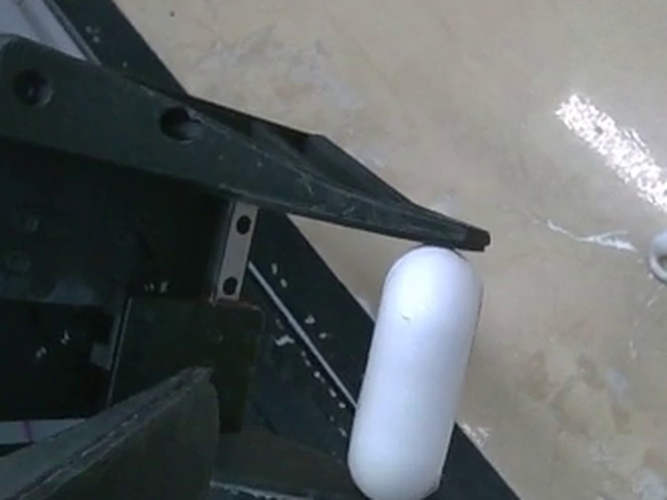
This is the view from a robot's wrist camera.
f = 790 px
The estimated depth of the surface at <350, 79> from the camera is 0.478 metres.
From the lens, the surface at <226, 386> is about 0.251 metres away.
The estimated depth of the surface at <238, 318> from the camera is 0.251 metres.
